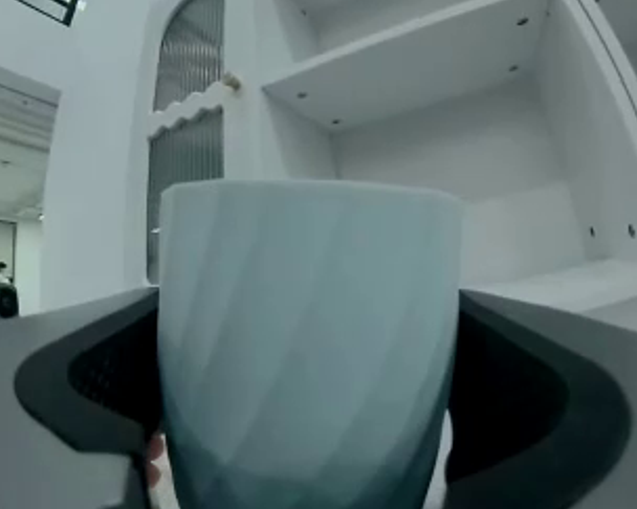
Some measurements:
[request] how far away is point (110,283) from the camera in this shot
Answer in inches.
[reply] 39 inches
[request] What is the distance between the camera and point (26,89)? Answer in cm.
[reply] 123 centimeters
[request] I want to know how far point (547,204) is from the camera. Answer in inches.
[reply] 17 inches
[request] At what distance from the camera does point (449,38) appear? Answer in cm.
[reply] 30 centimeters
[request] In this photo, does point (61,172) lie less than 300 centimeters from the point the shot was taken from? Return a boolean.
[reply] True
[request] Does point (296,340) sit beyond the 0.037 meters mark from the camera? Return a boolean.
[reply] True
